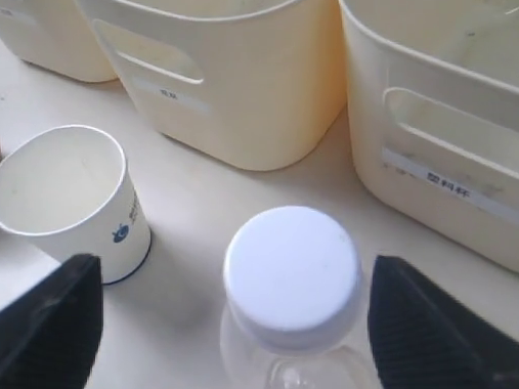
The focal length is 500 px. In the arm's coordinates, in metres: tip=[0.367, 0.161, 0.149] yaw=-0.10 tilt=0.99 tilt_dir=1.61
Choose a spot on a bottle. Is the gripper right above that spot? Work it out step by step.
Bottle: at (294, 281)
Going straight down, the gripper lands at: (251, 313)
Offset right in the image ≈ 0.011 m
Offset up in the image ≈ 0.008 m
Image right, in the arm's axes = (cos(yaw), sin(yaw)) = (cos(-0.10), sin(-0.10)) = (0.995, -0.100)
Image up, in the arm's axes = (-sin(yaw), cos(yaw)) = (0.100, 0.995)
Move = offset right · image right + offset up · image up = 0.011 · (0.995, -0.100) + 0.008 · (0.100, 0.995) = (0.012, 0.007) m
New position = tip + move = (0.367, 0.161) + (0.012, 0.007) = (0.379, 0.168) m
Distance to move = √(0.012² + 0.007²) = 0.014 m
Lined up (within 0.02 m)? 0.014 < 0.02, so yes
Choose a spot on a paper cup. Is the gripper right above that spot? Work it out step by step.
Paper cup: at (70, 198)
Going straight down, the gripper lands at: (251, 313)
Offset right in the image ≈ -0.139 m
Offset up in the image ≈ 0.124 m
Image right, in the arm's axes = (cos(yaw), sin(yaw)) = (cos(-0.10), sin(-0.10)) = (0.995, -0.100)
Image up, in the arm's axes = (-sin(yaw), cos(yaw)) = (0.100, 0.995)
Move = offset right · image right + offset up · image up = -0.139 · (0.995, -0.100) + 0.124 · (0.100, 0.995) = (-0.126, 0.137) m
New position = tip + move = (0.367, 0.161) + (-0.126, 0.137) = (0.241, 0.298) m
Distance to move = √((-0.126)² + 0.137²) = 0.186 m
Lined up (within 0.02 m)? 0.186 ≥ 0.02, so no
